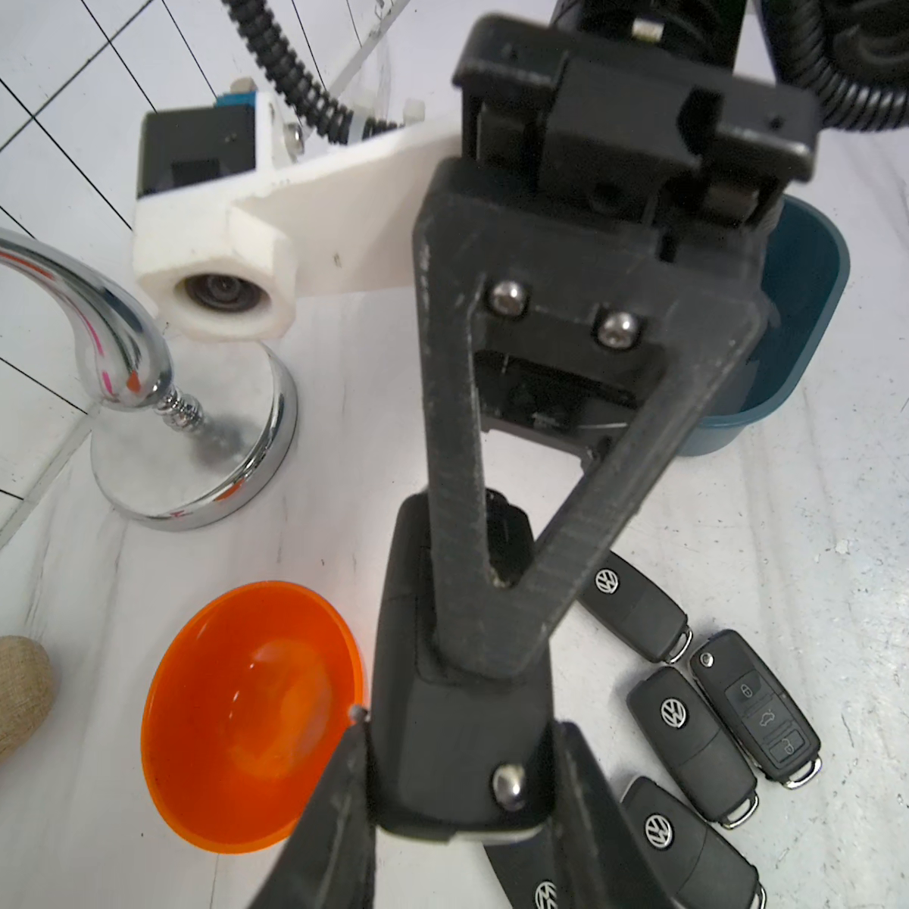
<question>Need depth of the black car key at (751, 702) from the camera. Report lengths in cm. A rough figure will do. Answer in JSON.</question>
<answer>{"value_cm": 25}</answer>
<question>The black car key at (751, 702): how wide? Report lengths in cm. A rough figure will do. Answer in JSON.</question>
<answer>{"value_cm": 3}</answer>
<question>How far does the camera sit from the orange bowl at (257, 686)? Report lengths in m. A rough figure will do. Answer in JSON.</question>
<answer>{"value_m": 0.28}</answer>
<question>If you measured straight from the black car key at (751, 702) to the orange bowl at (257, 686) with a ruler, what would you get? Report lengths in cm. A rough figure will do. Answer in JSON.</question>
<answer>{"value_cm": 26}</answer>
